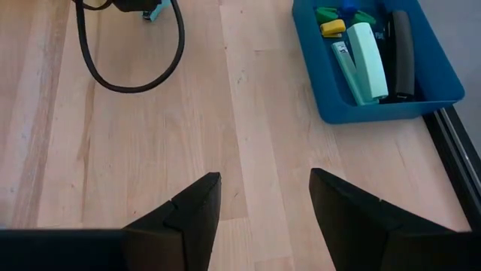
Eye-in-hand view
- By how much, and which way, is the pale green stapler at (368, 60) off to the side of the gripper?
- 6.7 inches to the right.
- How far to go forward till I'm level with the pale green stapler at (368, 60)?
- 10.5 inches.
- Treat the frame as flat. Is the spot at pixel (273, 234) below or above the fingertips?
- Below.
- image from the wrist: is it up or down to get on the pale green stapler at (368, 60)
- Up.
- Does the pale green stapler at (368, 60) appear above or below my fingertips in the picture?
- Above.
